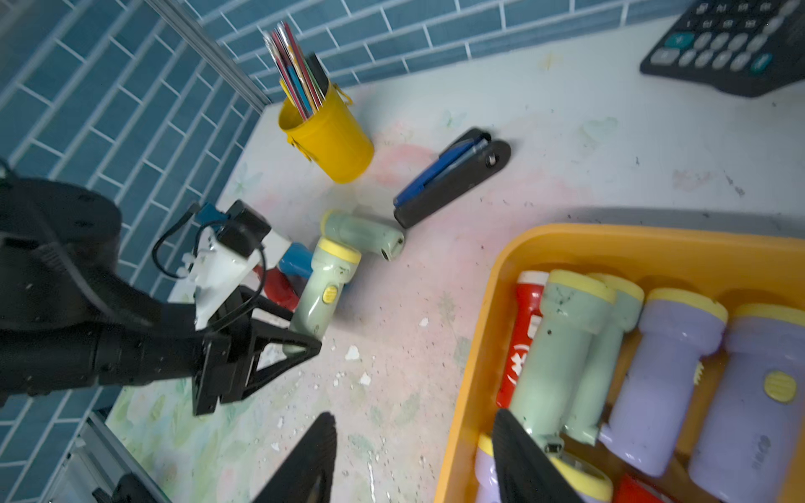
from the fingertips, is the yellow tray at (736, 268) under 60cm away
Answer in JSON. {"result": true}
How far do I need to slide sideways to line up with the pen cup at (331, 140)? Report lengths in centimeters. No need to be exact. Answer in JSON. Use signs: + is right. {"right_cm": -11}
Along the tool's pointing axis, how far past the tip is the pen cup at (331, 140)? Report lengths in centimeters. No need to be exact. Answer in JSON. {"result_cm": 38}
